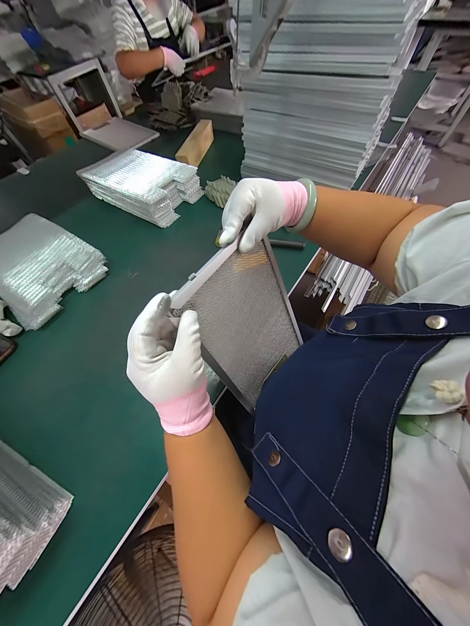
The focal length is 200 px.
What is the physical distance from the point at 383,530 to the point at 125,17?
79.01 inches

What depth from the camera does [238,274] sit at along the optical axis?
289 millimetres

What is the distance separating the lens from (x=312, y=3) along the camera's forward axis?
36.1 centimetres

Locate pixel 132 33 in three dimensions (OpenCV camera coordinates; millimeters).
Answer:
(-538, -1467, 1061)

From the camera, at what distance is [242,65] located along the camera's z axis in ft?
1.075

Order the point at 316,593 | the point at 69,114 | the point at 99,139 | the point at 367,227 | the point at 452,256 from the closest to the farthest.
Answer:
the point at 316,593
the point at 452,256
the point at 367,227
the point at 99,139
the point at 69,114

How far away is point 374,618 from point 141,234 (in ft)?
2.411

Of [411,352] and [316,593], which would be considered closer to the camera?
[316,593]

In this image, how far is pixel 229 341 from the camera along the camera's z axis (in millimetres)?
308

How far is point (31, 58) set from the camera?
155.3cm

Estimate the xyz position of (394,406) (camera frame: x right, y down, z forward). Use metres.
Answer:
(0.126, 0.074, 0.160)

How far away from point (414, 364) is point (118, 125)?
141.0 cm

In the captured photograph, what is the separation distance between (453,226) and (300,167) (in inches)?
18.11

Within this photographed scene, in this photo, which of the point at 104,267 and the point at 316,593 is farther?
the point at 104,267

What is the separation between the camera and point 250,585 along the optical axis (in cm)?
15.5

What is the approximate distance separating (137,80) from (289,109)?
4.591 feet

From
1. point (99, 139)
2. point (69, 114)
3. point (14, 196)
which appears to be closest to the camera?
point (14, 196)

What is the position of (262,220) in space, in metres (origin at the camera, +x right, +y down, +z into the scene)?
(0.036, -0.118, 0.258)

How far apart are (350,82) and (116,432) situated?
830 mm

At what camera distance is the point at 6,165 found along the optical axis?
1.652 m

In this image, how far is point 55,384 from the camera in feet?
1.420

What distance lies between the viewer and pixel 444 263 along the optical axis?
20.8cm

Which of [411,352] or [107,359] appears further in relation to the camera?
[107,359]
